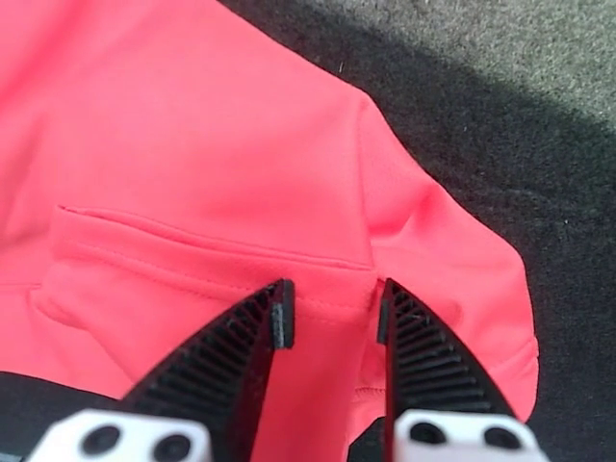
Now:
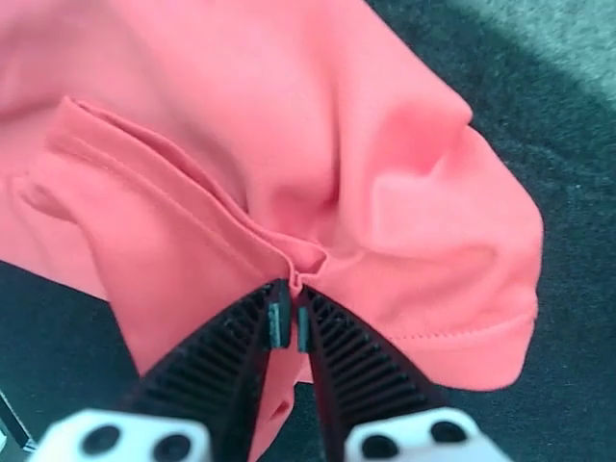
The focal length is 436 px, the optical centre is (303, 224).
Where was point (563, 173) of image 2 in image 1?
[549, 211]
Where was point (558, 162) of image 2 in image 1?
[542, 201]
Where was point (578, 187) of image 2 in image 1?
[567, 222]
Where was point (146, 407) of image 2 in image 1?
on the gripper
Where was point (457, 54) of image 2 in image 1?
[423, 116]
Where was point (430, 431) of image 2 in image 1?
on the gripper
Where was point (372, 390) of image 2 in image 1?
on the gripper
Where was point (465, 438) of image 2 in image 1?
on the gripper
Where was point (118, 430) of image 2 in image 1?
on the gripper
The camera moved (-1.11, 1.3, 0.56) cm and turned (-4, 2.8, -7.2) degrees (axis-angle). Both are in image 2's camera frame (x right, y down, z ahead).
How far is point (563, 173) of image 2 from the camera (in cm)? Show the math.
In image 1: (549, 211)
Lens distortion: small
With the camera's turn undone = (549, 211) rotated by (4, -2.8, 7.2) degrees = (524, 210)
Disparity in x = 524 − 563 = -39 px
Pixels from centre = 524 − 303 = 221 px
Depth = (focal length × move right − pixels from centre × move ahead) / disparity = (436 × (-1.11) − 221 × 0.56) / (-39) = (-483.96 − 123.76) / (-39) = -607.72 / (-39) = 15.6 cm
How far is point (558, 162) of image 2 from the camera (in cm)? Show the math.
In image 1: (542, 201)
Lens distortion: small
With the camera's turn undone = (542, 201) rotated by (4, -2.8, 7.2) degrees = (519, 200)
Disparity in x = 519 − 558 = -39 px
Pixels from centre = 519 − 303 = 216 px
Depth = (focal length × move right − pixels from centre × move ahead) / disparity = (436 × (-1.11) − 216 × 0.56) / (-39) = (-483.96 − 120.96) / (-39) = -604.92 / (-39) = 15.5 cm
